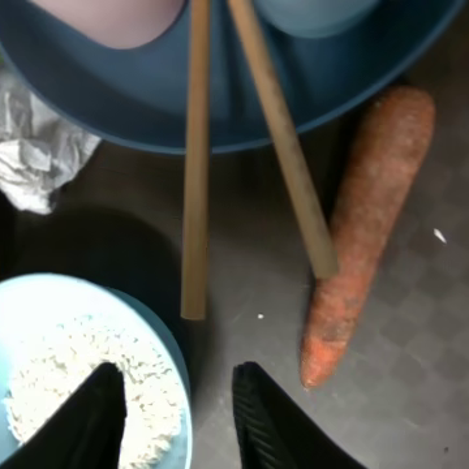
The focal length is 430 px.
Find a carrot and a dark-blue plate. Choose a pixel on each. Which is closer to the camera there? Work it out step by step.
Carrot: at (392, 143), depth ≈ 15.5 cm
Dark-blue plate: at (116, 90), depth ≈ 20.3 cm
Comparison: 15.5 < 20.3
Closer: carrot
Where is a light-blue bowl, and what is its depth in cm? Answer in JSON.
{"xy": [33, 301], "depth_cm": 19.7}
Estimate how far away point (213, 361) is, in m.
0.20
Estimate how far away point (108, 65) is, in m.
0.21
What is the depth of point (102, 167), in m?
0.21
